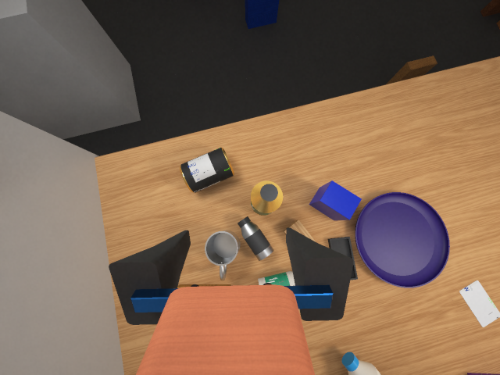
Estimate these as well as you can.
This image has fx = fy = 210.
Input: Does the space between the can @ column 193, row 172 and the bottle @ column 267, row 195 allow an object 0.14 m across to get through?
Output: no
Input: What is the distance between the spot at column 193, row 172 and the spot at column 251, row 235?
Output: roughly 0.19 m
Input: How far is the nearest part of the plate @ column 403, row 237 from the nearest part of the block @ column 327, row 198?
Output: roughly 0.04 m
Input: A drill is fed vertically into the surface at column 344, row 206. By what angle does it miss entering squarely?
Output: roughly 0°
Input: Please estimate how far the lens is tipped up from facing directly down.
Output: roughly 10°
